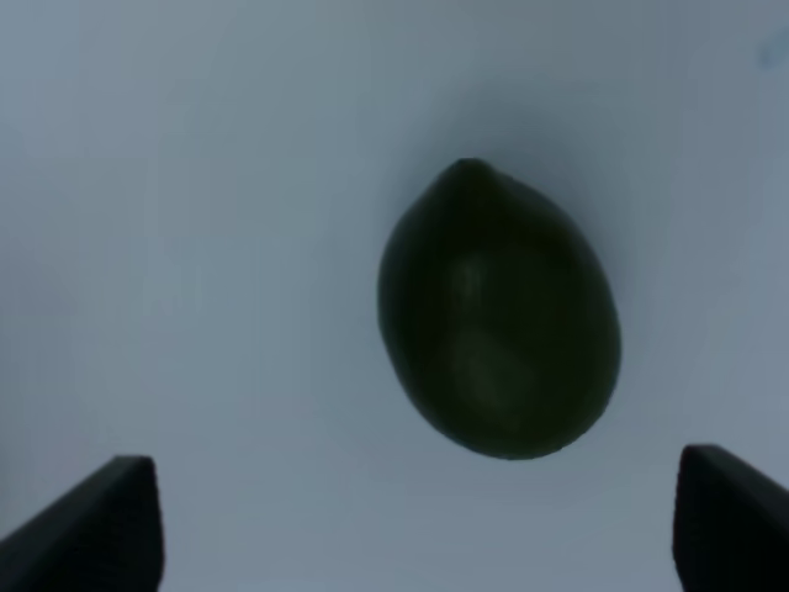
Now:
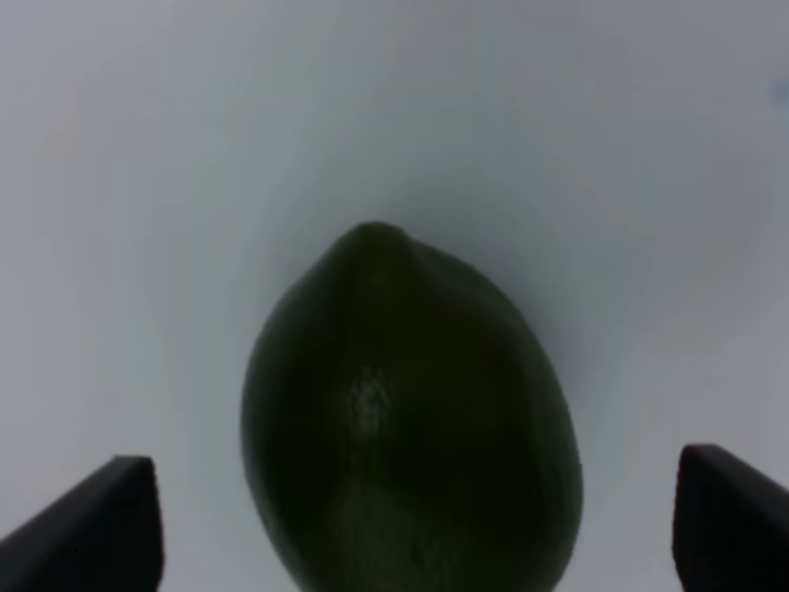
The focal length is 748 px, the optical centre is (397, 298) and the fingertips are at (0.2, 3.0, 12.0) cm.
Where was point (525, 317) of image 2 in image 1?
[580, 227]
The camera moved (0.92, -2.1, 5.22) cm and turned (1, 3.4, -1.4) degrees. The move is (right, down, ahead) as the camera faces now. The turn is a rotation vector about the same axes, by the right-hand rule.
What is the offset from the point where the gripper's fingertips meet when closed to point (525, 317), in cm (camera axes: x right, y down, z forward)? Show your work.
Same point in image 1: (580, 227)
Lens distortion: small
Without the rotation = (580, 227) rotated by (-1, -3.4, 1.4) degrees = (535, 245)
Disparity in y = 245 - 317 = -72 px
Pixels from centre = 245 - 298 = -53 px
Depth = (focal length * move down - pixels from centre * move ahead) / disparity = (748 * (-2.1) - (-53) * 5.22) / (-72) = (-1570.8 - (-276.66)) / (-72) = -1294.14 / (-72) = 18.0 cm
Right of the camera = (x - centre x) * depth / focal length = (525 - 397) * 18.0 / 748 = 3.1 cm
Down from the camera = (y - centre y) * depth / focal length = (317 - 298) * 18.0 / 748 = 0.5 cm
Offset = (right, down, depth) - fingertips = (3.1, 0.5, 18.0) - (0.2, 3.0, 12.0) = (2.9, -2.5, 6.0) cm
Between the fingers? no
